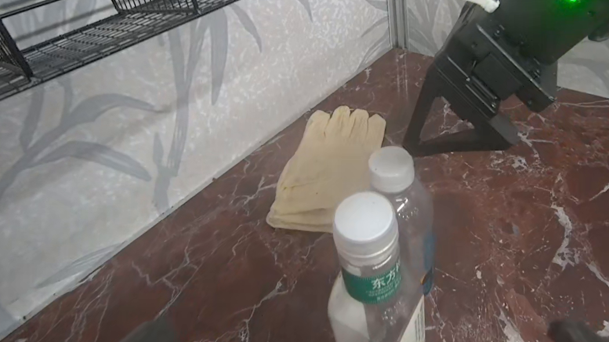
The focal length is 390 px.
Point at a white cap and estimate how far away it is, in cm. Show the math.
Position in the image: (389, 163)
Edges: (388, 147), (394, 193)
Size in the image = √((394 − 388)² + (193 − 147)²) = 46 px
Actual size ≈ 4.0 cm
Depth = focal length × actual size ÷ size in the image = 390 × 4.0 ÷ 46 = 33.9 cm
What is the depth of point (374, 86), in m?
0.768
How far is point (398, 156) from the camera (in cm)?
34.4
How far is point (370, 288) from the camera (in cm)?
24.5
